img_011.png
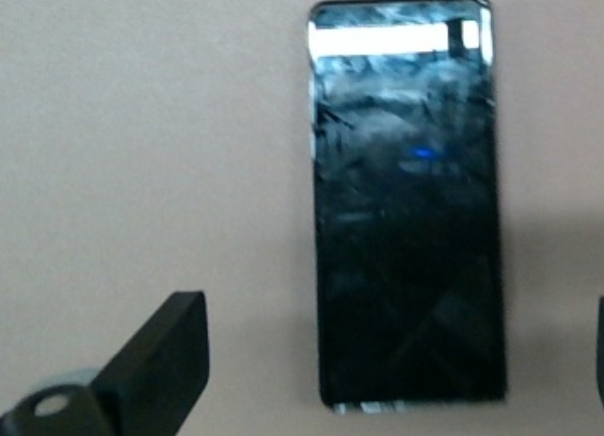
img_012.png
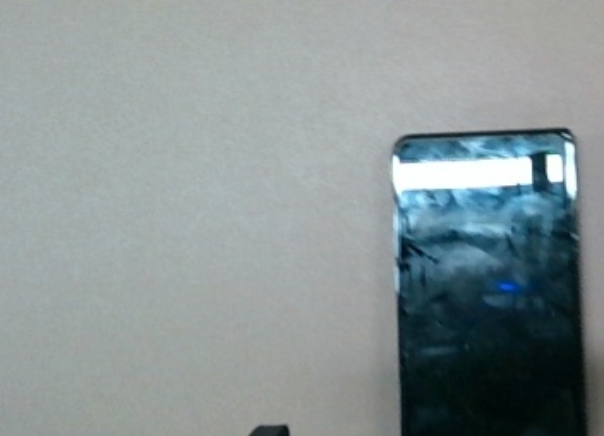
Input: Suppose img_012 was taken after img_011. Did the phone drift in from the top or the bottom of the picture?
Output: The top
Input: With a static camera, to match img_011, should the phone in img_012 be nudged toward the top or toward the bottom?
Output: Toward the top
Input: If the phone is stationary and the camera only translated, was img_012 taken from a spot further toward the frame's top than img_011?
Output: Yes
